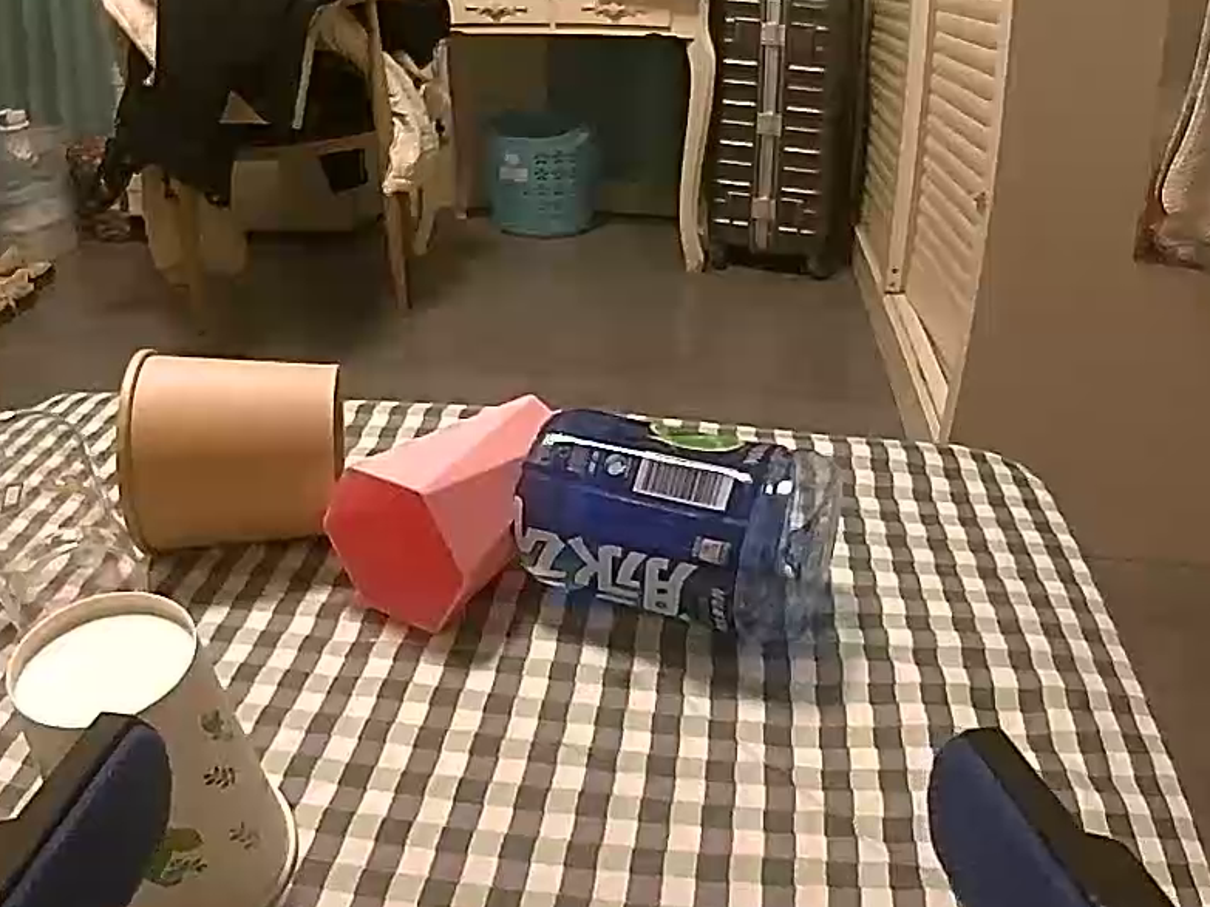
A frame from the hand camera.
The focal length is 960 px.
If a hook dragged the cup horizontally until it lined up with the picture's centre, would it move right or left?
Answer:
right
Placing cropped thumbnails of the blue bottle @ column 651, row 516 and the cup side by side in their original left-to-right order, which would be at the left end, the blue bottle @ column 651, row 516 or the cup?
Answer:
the cup
